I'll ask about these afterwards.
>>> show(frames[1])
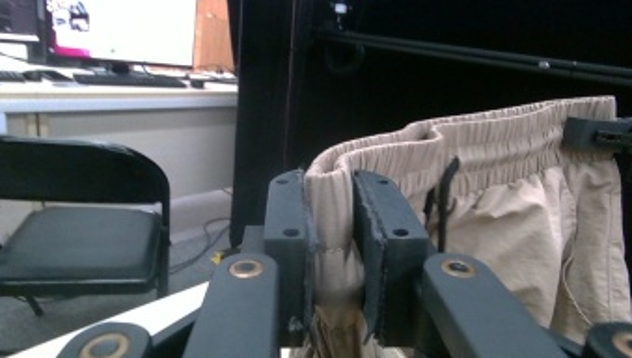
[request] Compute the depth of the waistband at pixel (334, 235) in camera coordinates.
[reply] The waistband at pixel (334, 235) sits about 10 cm away.
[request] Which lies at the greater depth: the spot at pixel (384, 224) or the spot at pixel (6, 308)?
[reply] It's the spot at pixel (6, 308).
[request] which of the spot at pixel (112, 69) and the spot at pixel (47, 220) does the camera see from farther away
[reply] My answer is the spot at pixel (112, 69).
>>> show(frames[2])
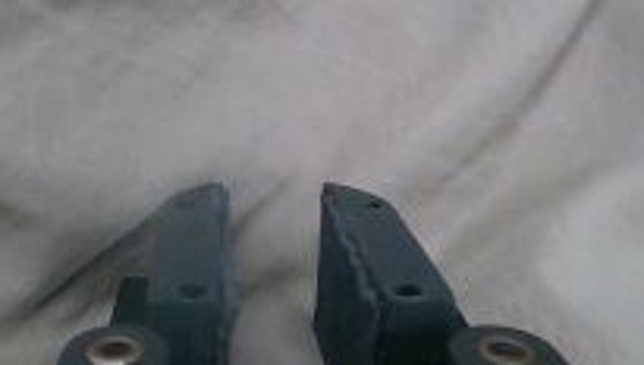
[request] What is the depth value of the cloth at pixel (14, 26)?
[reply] It's roughly 11 cm from the lens.
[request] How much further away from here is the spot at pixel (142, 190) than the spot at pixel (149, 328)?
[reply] About 3 cm.
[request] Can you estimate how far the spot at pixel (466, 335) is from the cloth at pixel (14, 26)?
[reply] 8 cm or so.
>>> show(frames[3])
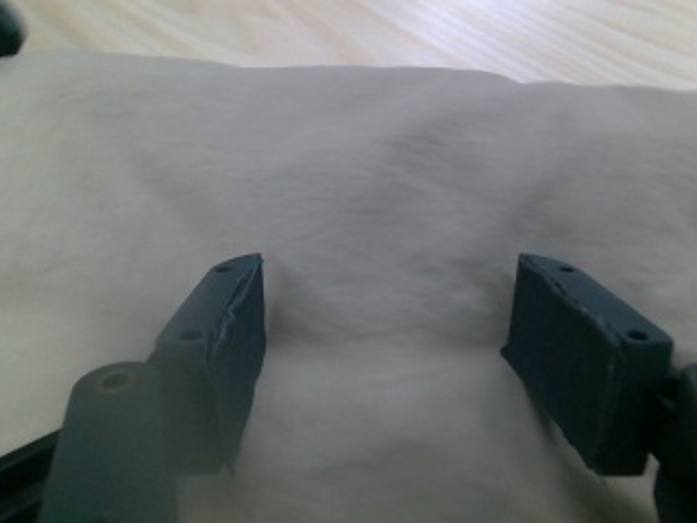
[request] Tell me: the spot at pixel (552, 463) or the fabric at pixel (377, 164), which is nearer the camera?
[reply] The spot at pixel (552, 463) is closer.
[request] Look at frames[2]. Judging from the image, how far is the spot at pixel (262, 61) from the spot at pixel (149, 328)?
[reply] Around 7 cm, point to point.
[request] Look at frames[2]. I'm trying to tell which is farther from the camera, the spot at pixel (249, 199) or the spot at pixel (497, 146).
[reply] It's the spot at pixel (497, 146).
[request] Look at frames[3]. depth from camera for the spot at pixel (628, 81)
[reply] 19 cm.
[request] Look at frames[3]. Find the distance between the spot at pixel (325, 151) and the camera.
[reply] 16 cm.
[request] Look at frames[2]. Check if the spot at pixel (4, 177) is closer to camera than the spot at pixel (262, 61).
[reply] yes
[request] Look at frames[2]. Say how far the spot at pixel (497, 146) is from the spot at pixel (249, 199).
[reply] About 5 cm.
